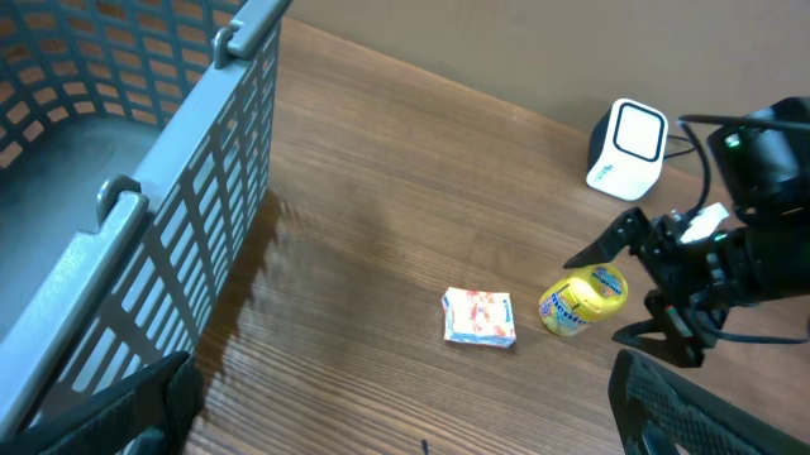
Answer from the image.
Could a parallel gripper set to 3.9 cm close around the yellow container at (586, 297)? No.
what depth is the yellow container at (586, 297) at It's roughly 40.0 cm from the lens.
